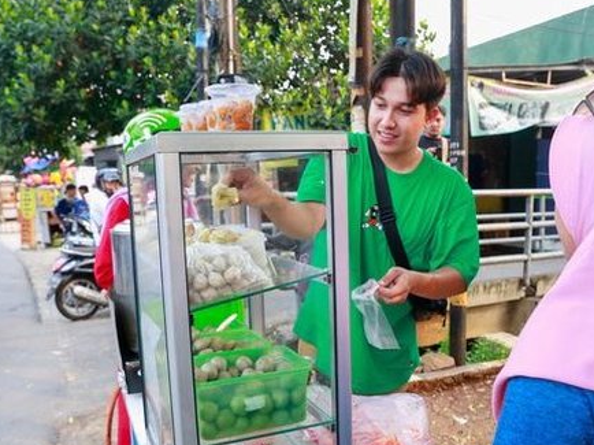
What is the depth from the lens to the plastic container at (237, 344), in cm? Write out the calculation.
Edges: (192, 348), (270, 342)
Actual span across the view ≈ 17.9 cm
Span in pixels = √((270 − 192)² + (348 − 342)²) = 78 px
Focal length ≈ 600 px
Depth = focal length × actual span ÷ span in pixels = 600 × 17.9 ÷ 78 = 137.7 cm
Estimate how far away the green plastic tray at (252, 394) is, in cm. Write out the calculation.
Edges: (195, 393), (306, 393)
Actual span across the view ≈ 22.8 cm
Span in pixels = 306 − 195 = 111 px
Depth = focal length × actual span ÷ span in pixels = 600 × 22.8 ÷ 111 = 123.2 cm
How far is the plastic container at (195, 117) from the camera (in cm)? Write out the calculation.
Edges: (201, 100), (201, 131)
Actual span across the view ≈ 7.0 cm
Span in pixels = 131 − 100 = 31 px
Depth = focal length × actual span ÷ span in pixels = 600 × 7.0 ÷ 31 = 135.5 cm
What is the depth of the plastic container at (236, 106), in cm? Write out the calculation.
Edges: (205, 91), (260, 91)
Actual span across the view ≈ 11.9 cm
Span in pixels = 260 − 205 = 55 px
Depth = focal length × actual span ÷ span in pixels = 600 × 11.9 ÷ 55 = 129.8 cm
